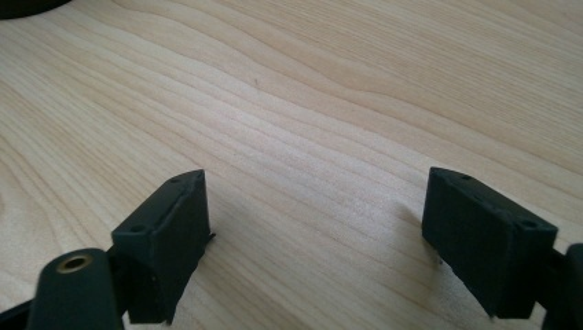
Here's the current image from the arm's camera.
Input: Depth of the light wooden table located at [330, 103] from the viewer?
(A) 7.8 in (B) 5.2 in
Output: B
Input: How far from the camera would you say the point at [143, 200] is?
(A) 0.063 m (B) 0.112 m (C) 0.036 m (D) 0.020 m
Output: B
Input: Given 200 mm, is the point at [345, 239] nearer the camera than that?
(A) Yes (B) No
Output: A
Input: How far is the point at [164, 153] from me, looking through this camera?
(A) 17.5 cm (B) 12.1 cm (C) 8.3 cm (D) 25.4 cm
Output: B
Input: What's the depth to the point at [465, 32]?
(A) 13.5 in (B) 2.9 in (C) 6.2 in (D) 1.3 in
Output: C
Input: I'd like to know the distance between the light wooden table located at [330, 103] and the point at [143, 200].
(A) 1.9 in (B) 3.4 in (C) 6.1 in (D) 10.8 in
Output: B
